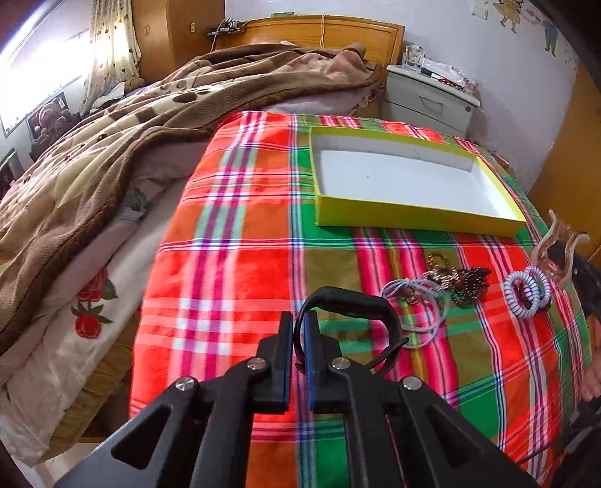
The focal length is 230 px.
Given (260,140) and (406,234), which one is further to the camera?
(260,140)

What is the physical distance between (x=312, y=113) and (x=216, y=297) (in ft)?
1.780

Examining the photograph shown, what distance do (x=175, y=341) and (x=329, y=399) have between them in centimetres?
11.9

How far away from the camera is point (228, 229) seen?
194mm

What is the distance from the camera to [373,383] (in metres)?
0.065

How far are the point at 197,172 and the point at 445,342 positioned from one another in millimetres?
309

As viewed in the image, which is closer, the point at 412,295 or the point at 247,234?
the point at 412,295

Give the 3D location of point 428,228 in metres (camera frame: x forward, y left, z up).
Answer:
(0.200, -0.129, 0.029)

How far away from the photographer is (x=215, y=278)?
166 mm

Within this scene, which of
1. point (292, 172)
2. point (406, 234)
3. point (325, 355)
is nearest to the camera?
point (325, 355)

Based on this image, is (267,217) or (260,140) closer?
(267,217)

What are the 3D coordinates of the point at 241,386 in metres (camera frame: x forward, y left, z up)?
(0.064, 0.018, -0.041)

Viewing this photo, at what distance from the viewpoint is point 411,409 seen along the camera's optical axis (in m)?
0.053

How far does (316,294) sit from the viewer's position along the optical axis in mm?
126

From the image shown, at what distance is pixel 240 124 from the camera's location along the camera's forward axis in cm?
32.5

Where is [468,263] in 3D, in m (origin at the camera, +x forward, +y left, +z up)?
(0.180, -0.167, -0.005)

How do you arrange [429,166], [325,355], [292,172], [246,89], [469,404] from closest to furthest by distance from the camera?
[325,355] → [469,404] → [292,172] → [429,166] → [246,89]

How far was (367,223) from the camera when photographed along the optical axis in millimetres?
196

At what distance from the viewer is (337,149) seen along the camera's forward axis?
10.97 inches

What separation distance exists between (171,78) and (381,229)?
4.110 feet

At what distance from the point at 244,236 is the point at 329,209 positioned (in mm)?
74

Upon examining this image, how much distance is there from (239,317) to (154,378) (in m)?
0.077

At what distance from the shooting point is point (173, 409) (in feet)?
0.167
